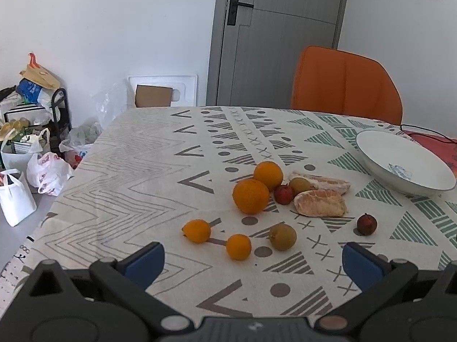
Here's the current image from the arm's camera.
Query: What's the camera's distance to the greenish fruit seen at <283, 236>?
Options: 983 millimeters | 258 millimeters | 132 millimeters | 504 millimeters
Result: 258 millimeters
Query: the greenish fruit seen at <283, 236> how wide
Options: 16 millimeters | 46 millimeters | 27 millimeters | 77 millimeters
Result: 27 millimeters
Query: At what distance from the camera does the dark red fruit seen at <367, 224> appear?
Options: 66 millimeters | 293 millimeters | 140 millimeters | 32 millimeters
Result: 293 millimeters
